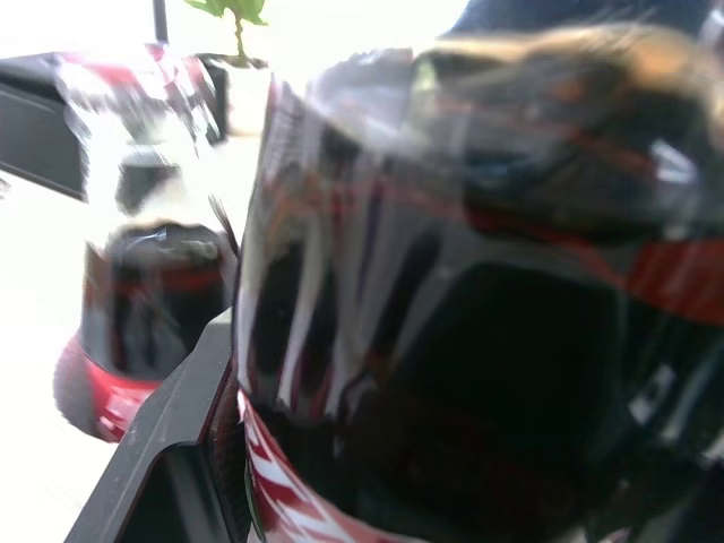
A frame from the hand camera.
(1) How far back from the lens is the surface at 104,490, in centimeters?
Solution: 5.5
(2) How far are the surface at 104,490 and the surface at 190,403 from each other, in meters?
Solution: 0.014
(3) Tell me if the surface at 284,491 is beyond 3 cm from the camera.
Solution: yes
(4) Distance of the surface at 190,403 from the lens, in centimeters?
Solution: 6.2
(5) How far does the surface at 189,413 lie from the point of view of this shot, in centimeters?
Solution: 6.1
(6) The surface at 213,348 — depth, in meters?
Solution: 0.071
